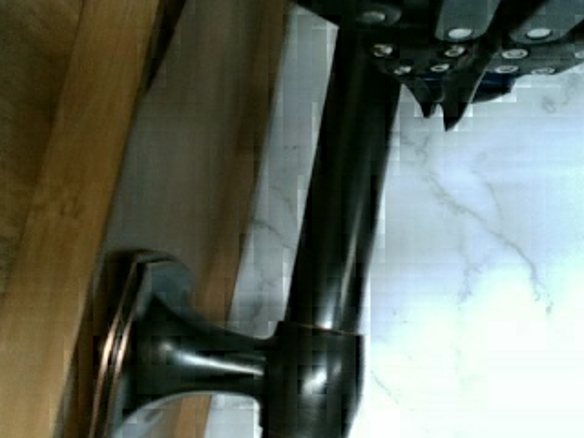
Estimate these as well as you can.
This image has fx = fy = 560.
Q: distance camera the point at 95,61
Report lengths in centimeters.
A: About 12cm
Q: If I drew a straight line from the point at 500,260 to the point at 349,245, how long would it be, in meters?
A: About 0.10m
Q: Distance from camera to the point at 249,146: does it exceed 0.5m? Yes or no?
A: No
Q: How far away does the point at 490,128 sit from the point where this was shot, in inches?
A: About 9in
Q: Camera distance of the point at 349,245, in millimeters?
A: About 142mm
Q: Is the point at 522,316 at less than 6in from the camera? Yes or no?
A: No
